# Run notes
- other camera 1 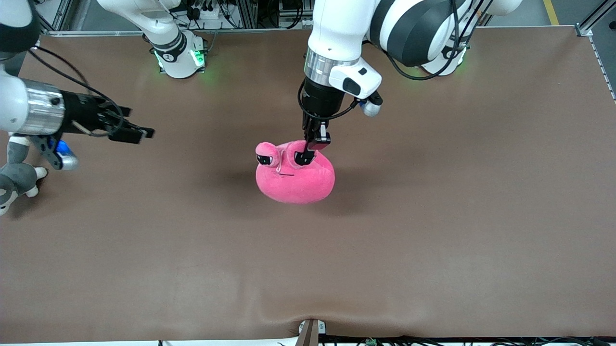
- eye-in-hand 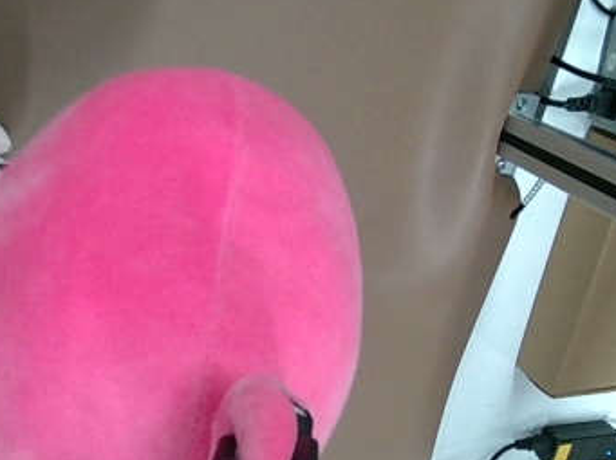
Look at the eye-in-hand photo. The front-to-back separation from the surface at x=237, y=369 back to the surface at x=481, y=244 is 54.7 centimeters.
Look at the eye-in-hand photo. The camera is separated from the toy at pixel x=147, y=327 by 17.7 centimeters.
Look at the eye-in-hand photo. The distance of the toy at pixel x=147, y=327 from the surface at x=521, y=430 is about 83.1 centimeters.
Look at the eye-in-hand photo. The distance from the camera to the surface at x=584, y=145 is 58.9 centimeters.
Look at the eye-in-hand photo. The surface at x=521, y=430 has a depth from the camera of 90.7 centimeters.
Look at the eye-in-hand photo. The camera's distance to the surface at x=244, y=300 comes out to 18.6 centimeters.
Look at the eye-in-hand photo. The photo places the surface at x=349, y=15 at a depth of 57.4 centimeters.
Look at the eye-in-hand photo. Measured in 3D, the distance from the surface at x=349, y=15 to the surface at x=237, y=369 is 45.3 centimeters.
